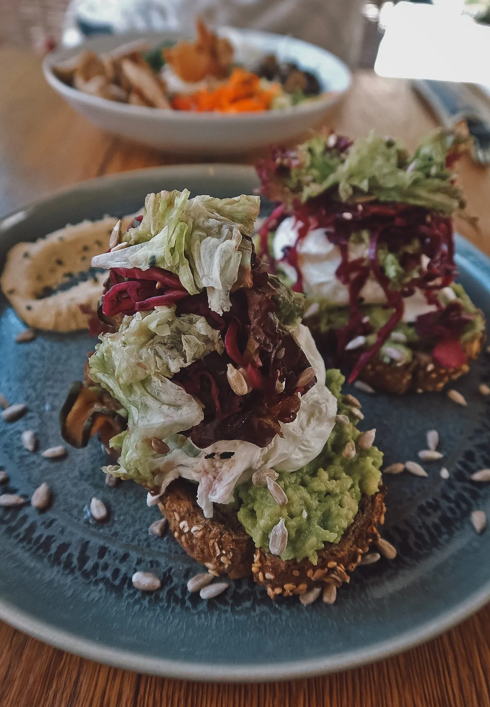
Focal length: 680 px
How far away does the slice of toasted bread seen at 265,566 sit from the point where this was shot? (in centimeters) Format: JSON
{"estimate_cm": 22.2}
Hey, which is nearer the camera, the avocado toast seen at 225,402 or the white bowl? Format: JSON
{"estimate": "avocado toast"}
Identify whichever of the spot at pixel 185,465 and the spot at pixel 78,135 lies farther from the camera. Format: JSON
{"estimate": "spot at pixel 78,135"}
how far away is the avocado toast seen at 225,402 from the slice of toasted bread seen at 265,566
(in centimeters) Format: JSON
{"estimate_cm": 5.6}
How far is the spot at pixel 241,456 from me, looking through this camera? (in centimeters) Format: JSON
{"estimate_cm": 22.4}
does the spot at pixel 439,582 exceed 10 centimetres in distance from the camera
Format: JSON
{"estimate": true}
